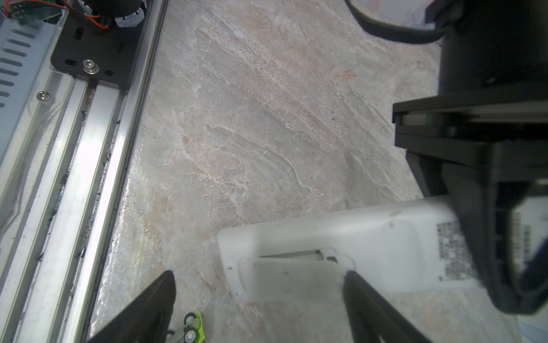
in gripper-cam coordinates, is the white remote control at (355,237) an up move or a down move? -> Up, as the camera sees it.
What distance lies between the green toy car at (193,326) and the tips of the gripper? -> Around 130 mm, I'd say.
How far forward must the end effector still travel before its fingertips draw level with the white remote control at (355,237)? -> 16 mm.
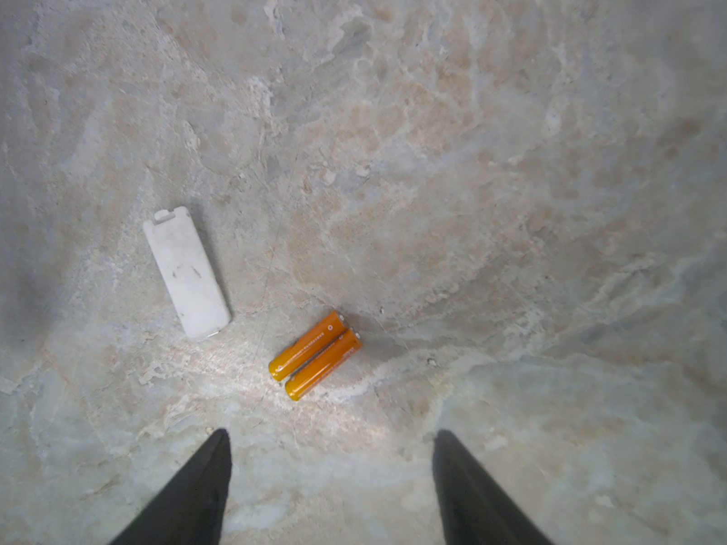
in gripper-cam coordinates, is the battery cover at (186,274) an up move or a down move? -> Up, as the camera sees it.
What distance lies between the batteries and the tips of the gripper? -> Around 54 mm, I'd say.
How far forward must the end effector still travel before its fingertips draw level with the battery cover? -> 75 mm.
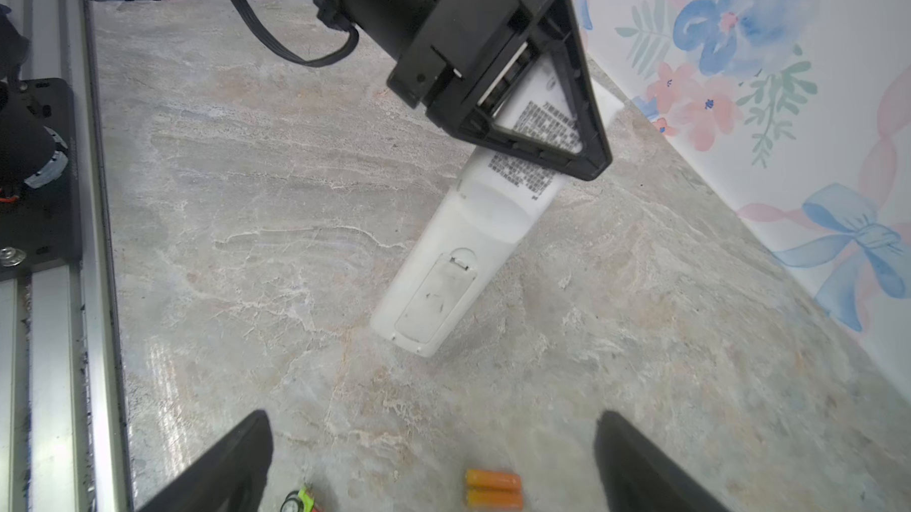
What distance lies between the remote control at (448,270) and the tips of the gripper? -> Around 104 mm, I'd say.
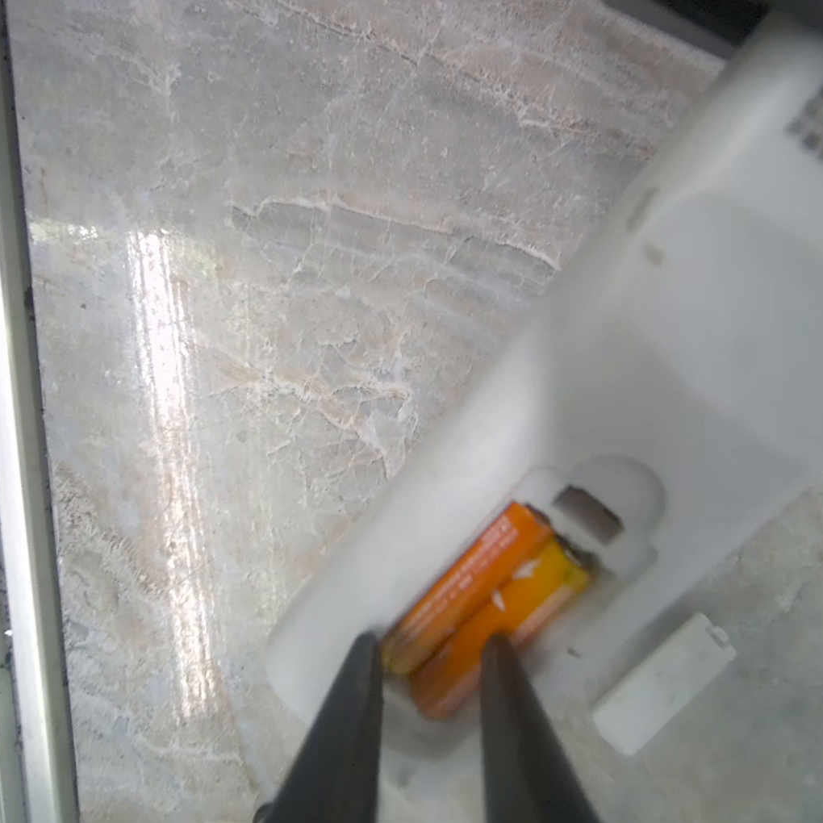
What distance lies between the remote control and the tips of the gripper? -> Around 71 mm, I'd say.
